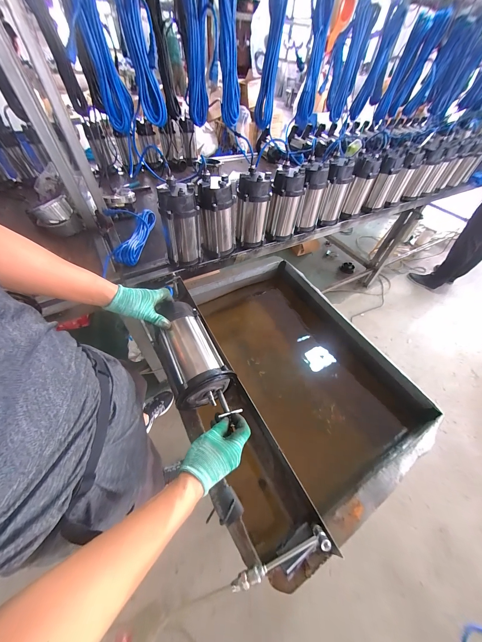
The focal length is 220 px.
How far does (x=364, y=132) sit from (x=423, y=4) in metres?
0.83

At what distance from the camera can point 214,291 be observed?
82.2cm

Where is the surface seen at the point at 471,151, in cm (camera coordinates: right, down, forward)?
(121.1, -89.3, 115.0)

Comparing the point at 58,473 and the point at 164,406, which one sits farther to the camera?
the point at 164,406

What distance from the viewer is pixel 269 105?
0.86 metres

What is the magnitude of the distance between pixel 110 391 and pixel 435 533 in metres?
1.44

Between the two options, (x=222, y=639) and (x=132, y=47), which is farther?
(x=222, y=639)

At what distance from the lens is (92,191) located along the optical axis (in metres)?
0.86

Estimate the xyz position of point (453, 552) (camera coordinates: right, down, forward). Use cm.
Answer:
(88.5, 96.4, 91.0)

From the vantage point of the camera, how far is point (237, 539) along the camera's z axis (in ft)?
1.31

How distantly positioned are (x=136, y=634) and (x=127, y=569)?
0.94 metres

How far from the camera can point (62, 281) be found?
39.2cm

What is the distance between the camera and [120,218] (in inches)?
39.25

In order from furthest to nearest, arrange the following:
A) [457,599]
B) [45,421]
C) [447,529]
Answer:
[447,529], [457,599], [45,421]

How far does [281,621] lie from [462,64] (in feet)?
8.48

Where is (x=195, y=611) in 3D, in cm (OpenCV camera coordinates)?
(-16.2, 102.7, 77.2)

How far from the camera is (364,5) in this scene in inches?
29.20

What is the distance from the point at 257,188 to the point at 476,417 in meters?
1.74

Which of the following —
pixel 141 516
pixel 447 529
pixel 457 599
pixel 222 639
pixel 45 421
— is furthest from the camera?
pixel 447 529

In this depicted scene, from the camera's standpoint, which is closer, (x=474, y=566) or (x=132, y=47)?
(x=132, y=47)

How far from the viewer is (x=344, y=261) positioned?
2.08m

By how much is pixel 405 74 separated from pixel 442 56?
18.2 centimetres

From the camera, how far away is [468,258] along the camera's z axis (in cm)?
162.2
